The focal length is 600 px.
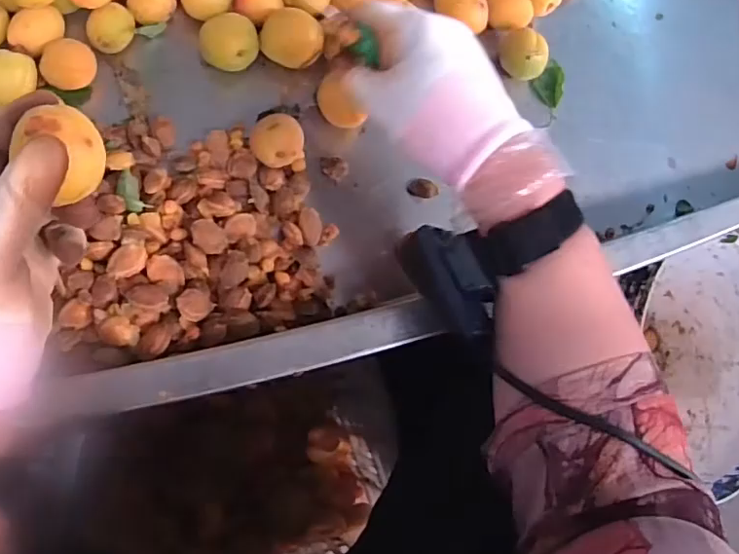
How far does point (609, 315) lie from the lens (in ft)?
1.03

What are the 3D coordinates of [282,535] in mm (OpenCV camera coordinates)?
(-80, 278, 600)

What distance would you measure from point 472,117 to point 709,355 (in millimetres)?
666

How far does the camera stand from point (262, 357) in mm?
352

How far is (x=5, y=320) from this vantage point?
0.21 metres

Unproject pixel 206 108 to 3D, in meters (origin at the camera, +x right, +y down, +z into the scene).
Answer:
(-0.122, -0.131, 0.438)

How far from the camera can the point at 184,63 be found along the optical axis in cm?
43.6

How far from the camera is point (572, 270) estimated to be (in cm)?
31.0

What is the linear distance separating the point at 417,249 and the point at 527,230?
0.07m

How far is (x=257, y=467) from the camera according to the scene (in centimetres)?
61.5

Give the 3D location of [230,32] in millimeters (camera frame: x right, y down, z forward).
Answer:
(-93, -176, 397)

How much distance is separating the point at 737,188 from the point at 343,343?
1.598 ft

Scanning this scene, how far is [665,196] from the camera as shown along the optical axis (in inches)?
20.82

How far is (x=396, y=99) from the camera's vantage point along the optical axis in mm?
325

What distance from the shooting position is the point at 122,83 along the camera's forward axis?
1.313ft
